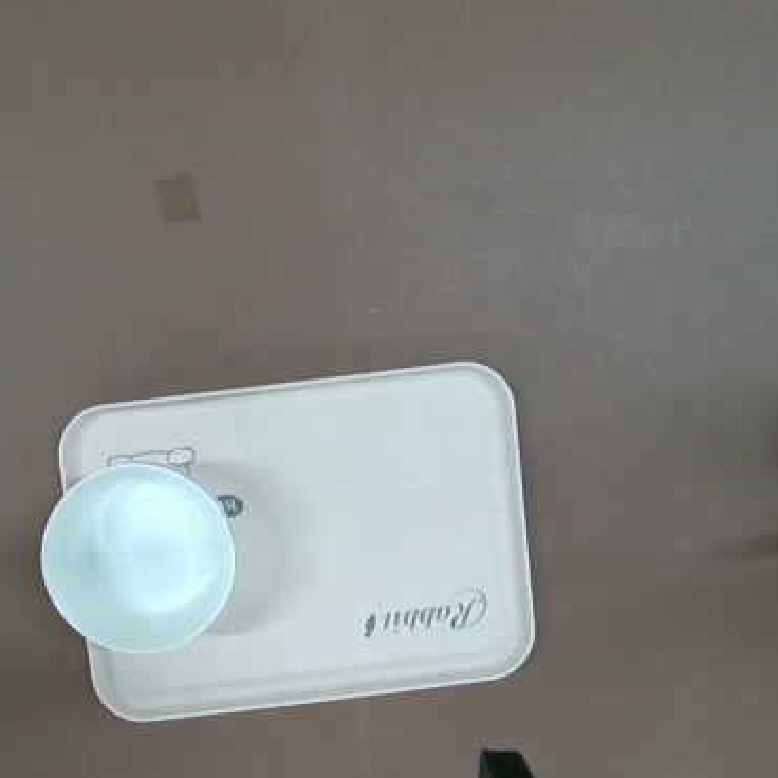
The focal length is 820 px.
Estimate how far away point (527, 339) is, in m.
0.548
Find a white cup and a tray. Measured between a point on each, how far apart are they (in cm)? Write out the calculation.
White cup: at (138, 544), depth: about 54.1 cm
Tray: at (366, 491), depth: about 55.5 cm
Gap in the image plane: about 15.5 cm
Depth gap = 55.5 - 54.1 = 1.4 cm
Total distance = sqrt(gap in the image plane^2 + depth gap^2) = sqrt(15.5^2 + 1.4^2) = 15.6 cm
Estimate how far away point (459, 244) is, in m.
0.540
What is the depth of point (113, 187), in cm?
53.3
